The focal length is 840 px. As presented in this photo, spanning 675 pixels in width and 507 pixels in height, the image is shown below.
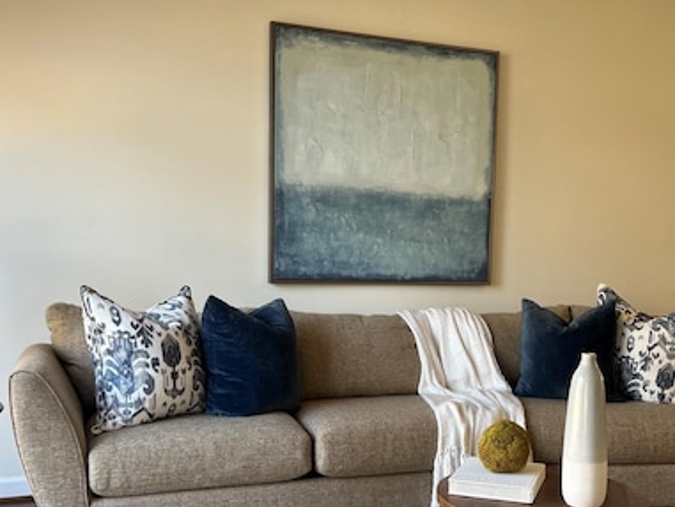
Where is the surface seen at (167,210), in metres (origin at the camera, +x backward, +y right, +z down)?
(-3.73, -0.73, -0.18)

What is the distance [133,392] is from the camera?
2.88 metres

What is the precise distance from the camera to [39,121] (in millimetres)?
3564

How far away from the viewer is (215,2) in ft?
12.3

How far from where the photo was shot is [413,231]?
13.3ft

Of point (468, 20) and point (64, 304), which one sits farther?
point (468, 20)

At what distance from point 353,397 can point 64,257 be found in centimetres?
134

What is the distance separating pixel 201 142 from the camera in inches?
148

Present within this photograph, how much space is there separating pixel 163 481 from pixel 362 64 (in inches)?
84.8

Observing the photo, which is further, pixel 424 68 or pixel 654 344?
pixel 424 68

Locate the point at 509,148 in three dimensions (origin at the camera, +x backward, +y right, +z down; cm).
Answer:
(-424, 88, -54)

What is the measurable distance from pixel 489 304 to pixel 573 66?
51.7 inches

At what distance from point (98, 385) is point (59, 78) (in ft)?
4.50

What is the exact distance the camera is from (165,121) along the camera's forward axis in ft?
12.2

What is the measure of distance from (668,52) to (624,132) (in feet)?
1.71

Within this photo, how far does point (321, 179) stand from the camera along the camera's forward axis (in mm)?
3911

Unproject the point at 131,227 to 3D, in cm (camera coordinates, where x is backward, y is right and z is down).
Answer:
(-368, -88, -11)

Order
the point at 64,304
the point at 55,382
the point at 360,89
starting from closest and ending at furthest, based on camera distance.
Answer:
the point at 55,382 → the point at 64,304 → the point at 360,89

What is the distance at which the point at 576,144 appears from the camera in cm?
437

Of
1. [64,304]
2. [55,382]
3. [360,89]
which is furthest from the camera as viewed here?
[360,89]

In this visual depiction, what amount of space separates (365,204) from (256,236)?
0.54m

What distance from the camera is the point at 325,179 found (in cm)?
392

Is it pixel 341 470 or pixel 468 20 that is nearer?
pixel 341 470
